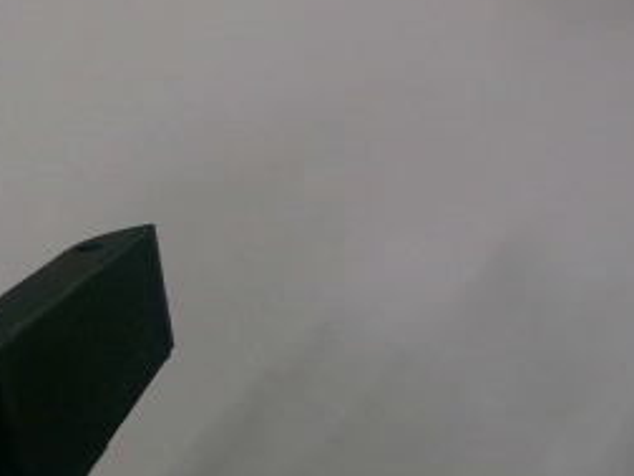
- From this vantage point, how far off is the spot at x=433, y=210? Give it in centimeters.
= 16.7
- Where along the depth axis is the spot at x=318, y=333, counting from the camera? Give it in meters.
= 0.147
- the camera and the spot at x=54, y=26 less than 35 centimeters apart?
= yes
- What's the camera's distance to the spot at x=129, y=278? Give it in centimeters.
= 7.9
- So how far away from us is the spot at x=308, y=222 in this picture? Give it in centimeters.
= 16.6
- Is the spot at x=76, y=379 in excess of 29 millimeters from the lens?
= yes
